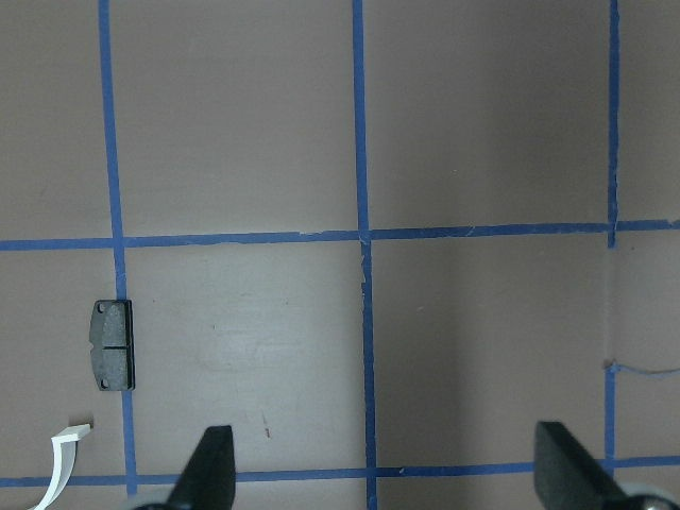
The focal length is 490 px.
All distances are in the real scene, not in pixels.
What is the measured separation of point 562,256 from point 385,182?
189 mm

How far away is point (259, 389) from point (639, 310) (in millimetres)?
385

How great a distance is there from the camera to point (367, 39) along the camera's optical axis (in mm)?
470

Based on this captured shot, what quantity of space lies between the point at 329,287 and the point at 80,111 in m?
0.294

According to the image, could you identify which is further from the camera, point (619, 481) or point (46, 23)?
point (619, 481)

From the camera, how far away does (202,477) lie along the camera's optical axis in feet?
0.380

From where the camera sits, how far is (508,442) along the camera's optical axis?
1.630ft

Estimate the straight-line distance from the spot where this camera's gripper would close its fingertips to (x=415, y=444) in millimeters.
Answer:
366

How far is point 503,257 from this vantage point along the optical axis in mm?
484

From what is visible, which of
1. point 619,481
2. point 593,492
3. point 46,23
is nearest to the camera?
point 593,492

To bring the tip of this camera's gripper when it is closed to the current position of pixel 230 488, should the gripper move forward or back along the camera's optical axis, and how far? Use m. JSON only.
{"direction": "back", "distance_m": 0.020}

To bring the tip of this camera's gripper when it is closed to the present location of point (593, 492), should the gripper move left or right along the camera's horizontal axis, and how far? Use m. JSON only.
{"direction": "right", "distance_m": 0.044}

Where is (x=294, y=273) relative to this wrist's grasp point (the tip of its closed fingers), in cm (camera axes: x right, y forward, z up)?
(-6.0, 32.4, 4.1)

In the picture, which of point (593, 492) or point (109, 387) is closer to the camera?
point (593, 492)

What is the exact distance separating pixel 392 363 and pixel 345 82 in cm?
27.9

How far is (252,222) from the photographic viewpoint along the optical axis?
0.481m

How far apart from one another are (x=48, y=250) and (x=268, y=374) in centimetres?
24.7

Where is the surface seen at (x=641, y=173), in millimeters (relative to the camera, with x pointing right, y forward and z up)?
(291, 480, 81)

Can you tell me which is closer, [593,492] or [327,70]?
[593,492]

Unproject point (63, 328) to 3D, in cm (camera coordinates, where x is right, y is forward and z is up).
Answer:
(-27.6, 48.7, -7.1)

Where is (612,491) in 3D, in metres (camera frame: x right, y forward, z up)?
(0.060, 0.110, -0.053)

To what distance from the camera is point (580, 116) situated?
47.6 cm

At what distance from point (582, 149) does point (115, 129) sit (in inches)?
17.80

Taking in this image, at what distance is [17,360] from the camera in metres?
0.488

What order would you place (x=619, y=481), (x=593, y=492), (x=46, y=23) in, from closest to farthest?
1. (x=593, y=492)
2. (x=46, y=23)
3. (x=619, y=481)

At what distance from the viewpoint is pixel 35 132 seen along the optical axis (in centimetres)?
47.4

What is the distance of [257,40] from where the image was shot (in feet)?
1.539
